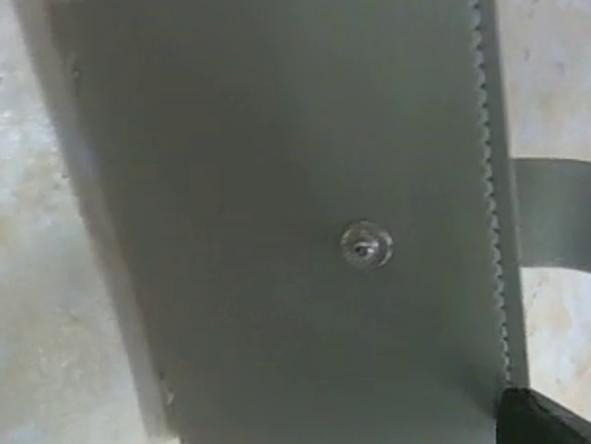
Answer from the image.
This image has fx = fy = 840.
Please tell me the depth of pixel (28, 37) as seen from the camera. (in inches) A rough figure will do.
about 6 in
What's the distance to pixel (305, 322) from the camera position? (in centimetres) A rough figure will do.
about 16 cm
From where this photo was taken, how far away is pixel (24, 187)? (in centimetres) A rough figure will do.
about 16 cm
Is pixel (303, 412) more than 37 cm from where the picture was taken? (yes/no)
no
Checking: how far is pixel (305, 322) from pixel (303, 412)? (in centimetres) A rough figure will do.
about 2 cm
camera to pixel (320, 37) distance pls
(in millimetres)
about 139 mm
